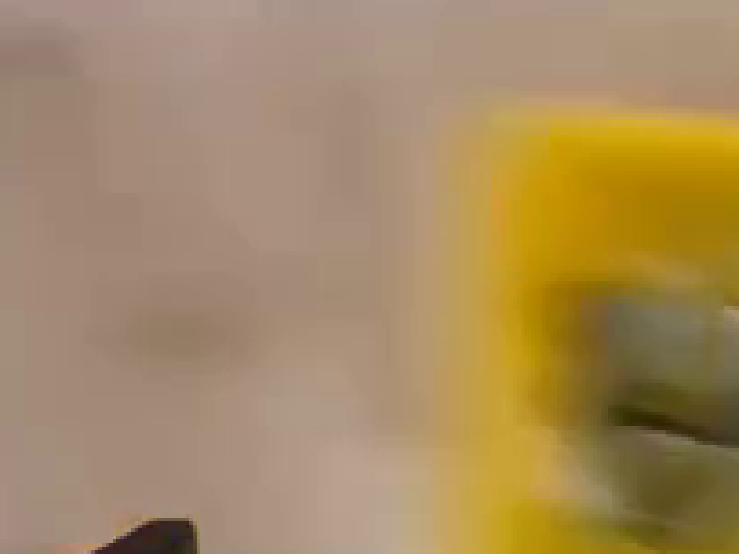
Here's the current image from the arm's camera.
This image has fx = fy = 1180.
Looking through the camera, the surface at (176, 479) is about 25 centimeters away.
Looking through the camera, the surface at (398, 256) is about 23 centimeters away.
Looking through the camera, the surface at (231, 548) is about 25 centimeters away.
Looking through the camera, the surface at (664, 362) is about 23 centimeters away.
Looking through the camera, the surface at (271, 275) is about 24 centimeters away.
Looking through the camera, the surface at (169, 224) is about 24 centimeters away.
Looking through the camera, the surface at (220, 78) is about 23 centimeters away.
